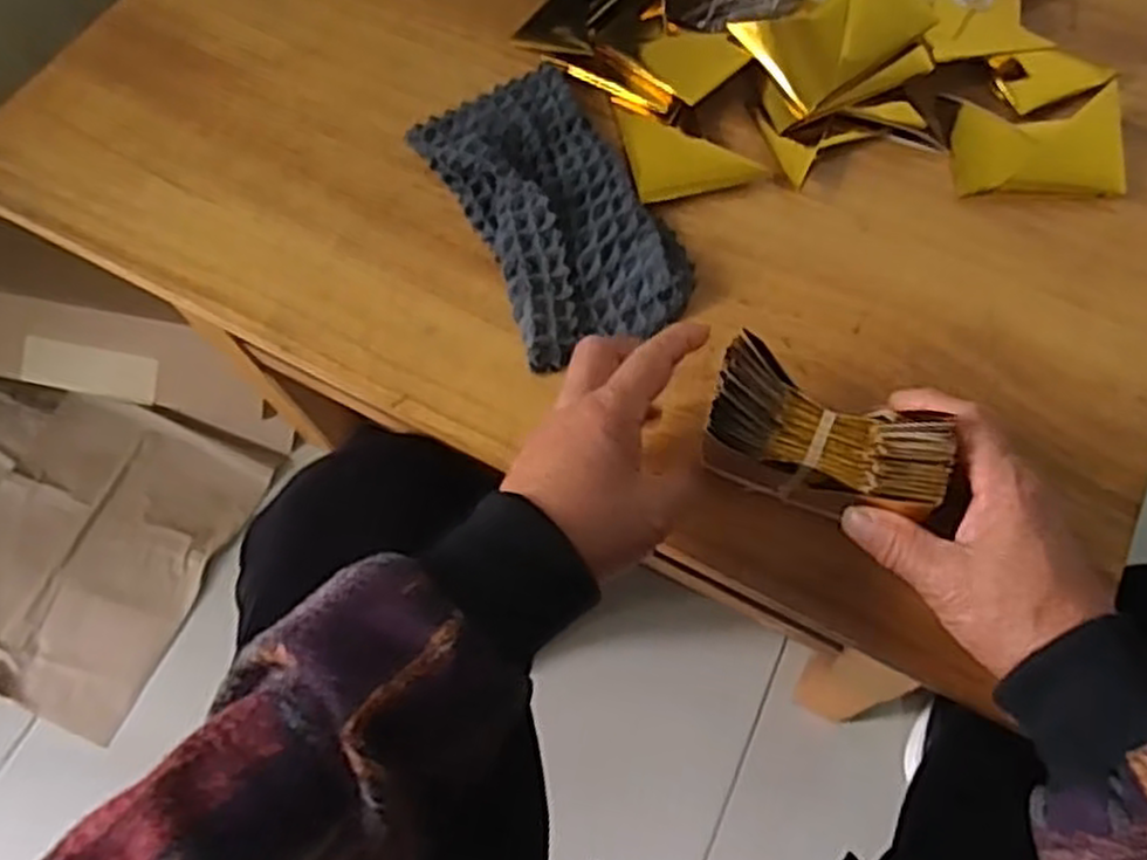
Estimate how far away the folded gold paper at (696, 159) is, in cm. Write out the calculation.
Edge pixels: (612, 110), (765, 177)
Real span: about 9.8 cm
Span in pixels = sqrt((765 - 612)^2 + (177 - 110)^2) = 167 px
Focal length: about 910 px
Distance from the camera = focal length * real span / span in pixels = 910 * 9.8 / 167 = 53.4 cm
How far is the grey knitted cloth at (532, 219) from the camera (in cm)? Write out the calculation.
Edge pixels: (509, 80), (648, 337)
Real span: about 16.2 cm
Span in pixels = sqrt((648 - 509)^2 + (337 - 80)^2) = 292 px
Distance from the camera = focal length * real span / span in pixels = 910 * 16.2 / 292 = 50.5 cm
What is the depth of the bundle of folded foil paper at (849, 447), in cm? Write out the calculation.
Edge pixels: (713, 395), (964, 503)
Real span: about 12.3 cm
Span in pixels = sqrt((964 - 713)^2 + (503 - 395)^2) = 273 px
Distance from the camera = focal length * real span / span in pixels = 910 * 12.3 / 273 = 41.0 cm
